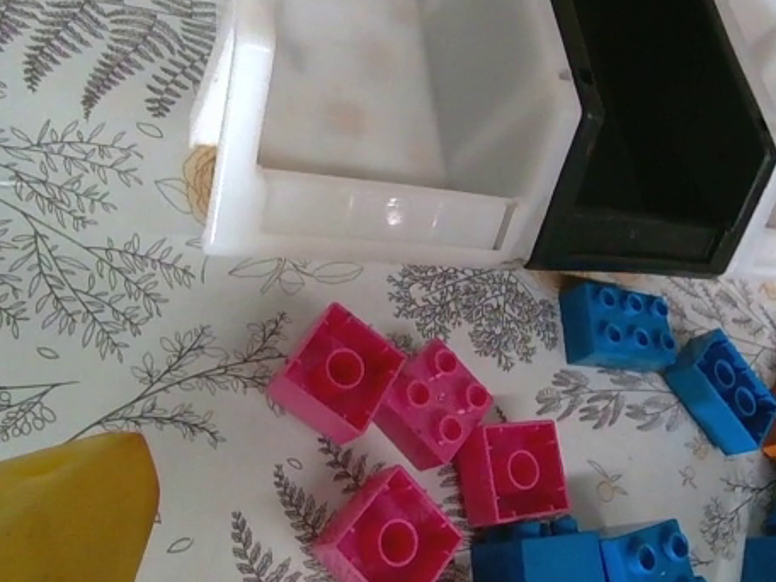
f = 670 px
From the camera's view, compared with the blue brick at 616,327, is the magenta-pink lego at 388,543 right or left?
Left

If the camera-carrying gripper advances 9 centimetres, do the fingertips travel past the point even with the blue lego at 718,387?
No

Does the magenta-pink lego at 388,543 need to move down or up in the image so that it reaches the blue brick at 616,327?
Up

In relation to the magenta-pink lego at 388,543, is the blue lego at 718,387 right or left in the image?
Right

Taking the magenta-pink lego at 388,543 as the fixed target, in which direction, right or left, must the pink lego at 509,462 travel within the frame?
Left

